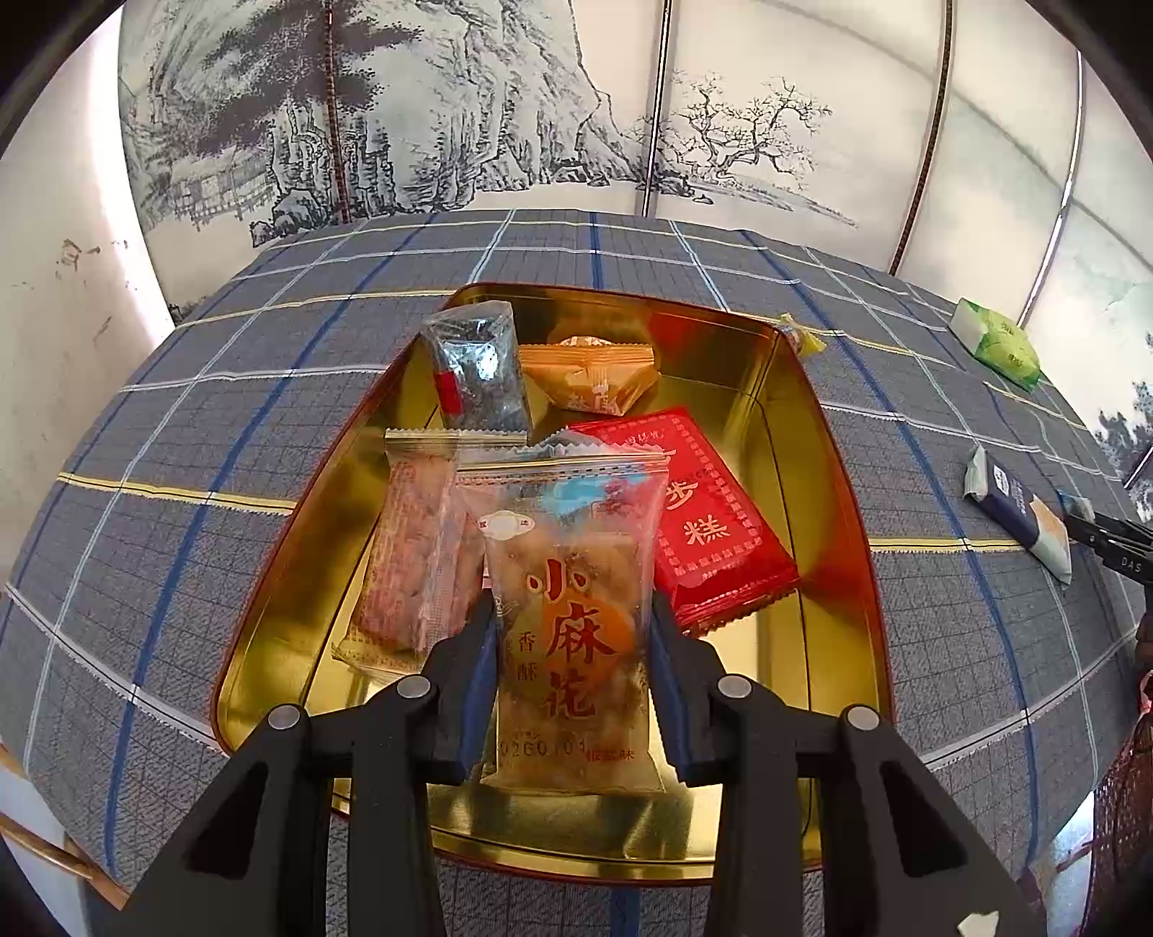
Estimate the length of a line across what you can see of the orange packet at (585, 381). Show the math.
Physical size ≈ 3.6 cm
Endpoints: (581, 411), (592, 337)
Apparent size = √((592 - 581)² + (411 - 337)²) = 75 px
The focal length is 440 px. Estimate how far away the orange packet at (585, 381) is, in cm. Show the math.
Depth = focal length × physical size / apparent size = 440 × 3.6 / 75 = 21.1 cm
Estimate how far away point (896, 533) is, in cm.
18.7
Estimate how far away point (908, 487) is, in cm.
20.8
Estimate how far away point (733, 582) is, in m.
0.15
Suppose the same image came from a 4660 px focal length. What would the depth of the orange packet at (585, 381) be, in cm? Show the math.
Depth = focal length × physical size / apparent size = 4660 × 3.6 / 75 = 223.7 cm
